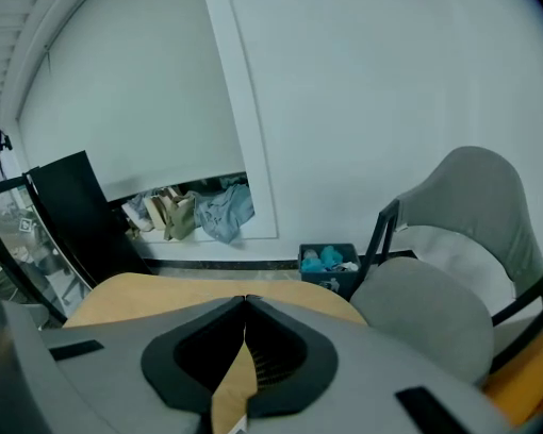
Give me the depth of the spot at x=228, y=131. In inches, please. Roughly is fine. Tell me briefly.
Answer: Close to 31 inches.
Give me the depth of the spot at x=113, y=129. In inches, please. Roughly is fine. Tell me briefly.
Answer: Close to 29 inches.
Give me the depth of the spot at x=310, y=102. In inches, please. Roughly is fine. Tell me briefly.
Answer: Close to 22 inches.
Give me the depth of the spot at x=345, y=318. In inches, please. Roughly is fine. Tell me briefly.
Answer: Close to 13 inches.
Give me the depth of the spot at x=100, y=220. In inches, please. Roughly is fine. Tell me briefly.
Answer: Close to 25 inches.
Give me the depth of the spot at x=378, y=157. In inches, please. Roughly is fine. Tell me briefly.
Answer: Close to 25 inches.
